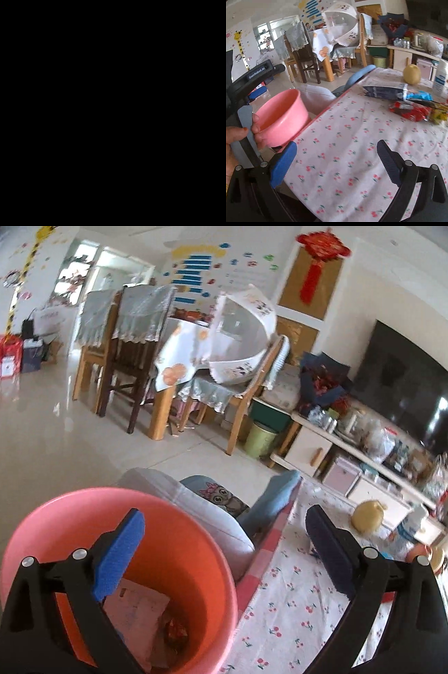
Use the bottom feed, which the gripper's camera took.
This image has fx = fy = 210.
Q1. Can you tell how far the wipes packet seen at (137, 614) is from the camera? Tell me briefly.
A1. 0.21 m from the camera.

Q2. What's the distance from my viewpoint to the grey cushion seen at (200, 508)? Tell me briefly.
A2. About 0.29 m.

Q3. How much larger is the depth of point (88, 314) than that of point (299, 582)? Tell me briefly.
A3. by 0.80 m

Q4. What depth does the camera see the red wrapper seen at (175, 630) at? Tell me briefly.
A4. It's roughly 0.22 m from the lens.

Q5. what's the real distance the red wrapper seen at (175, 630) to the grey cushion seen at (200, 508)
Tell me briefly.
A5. My estimate is 0.20 m.

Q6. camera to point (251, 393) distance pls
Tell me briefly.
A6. It's roughly 1.32 m from the lens.

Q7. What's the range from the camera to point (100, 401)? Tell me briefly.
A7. 1.29 m or so.

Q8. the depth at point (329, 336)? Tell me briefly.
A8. Roughly 1.34 m from the viewpoint.

